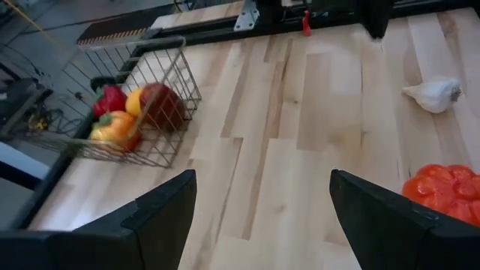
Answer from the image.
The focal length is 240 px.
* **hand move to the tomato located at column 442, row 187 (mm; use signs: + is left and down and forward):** (-178, +67, +100)
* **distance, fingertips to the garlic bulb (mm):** 335
